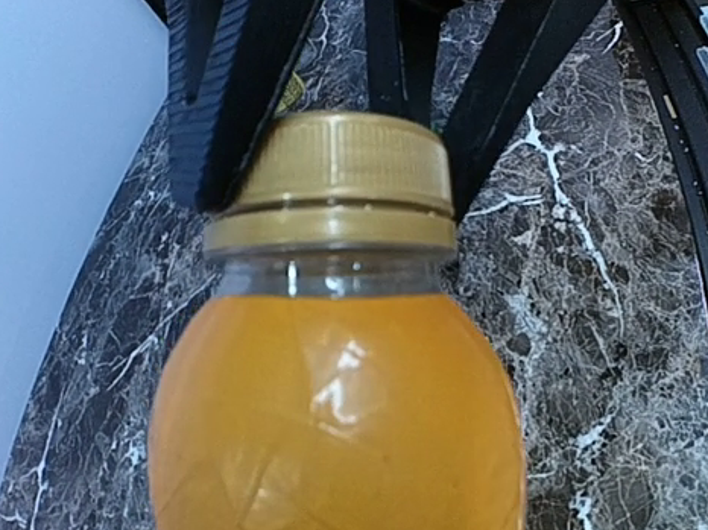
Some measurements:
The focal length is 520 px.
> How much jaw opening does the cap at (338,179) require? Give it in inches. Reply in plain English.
The width of the cap at (338,179) is 0.7 inches.
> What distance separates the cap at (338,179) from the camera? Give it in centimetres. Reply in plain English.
The distance between the lens and the cap at (338,179) is 6.4 centimetres.
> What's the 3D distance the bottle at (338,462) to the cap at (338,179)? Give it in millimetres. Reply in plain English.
distance from the bottle at (338,462) to the cap at (338,179) is roughly 34 millimetres
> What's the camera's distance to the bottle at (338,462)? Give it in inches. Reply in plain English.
Measured from the camera, the bottle at (338,462) is 2.2 inches away.
